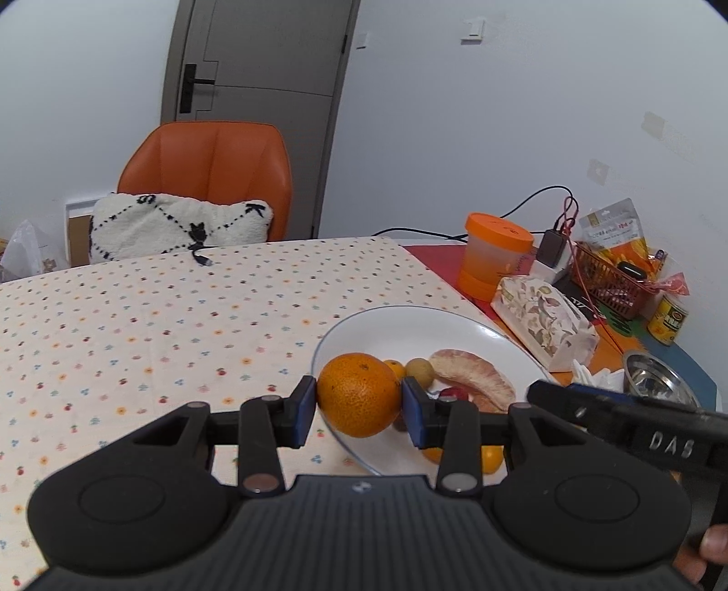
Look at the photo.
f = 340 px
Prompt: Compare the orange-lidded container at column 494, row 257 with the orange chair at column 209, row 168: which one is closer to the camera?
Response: the orange-lidded container

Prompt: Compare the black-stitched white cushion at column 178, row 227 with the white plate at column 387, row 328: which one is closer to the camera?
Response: the white plate

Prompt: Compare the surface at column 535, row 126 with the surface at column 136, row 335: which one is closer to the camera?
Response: the surface at column 136, row 335

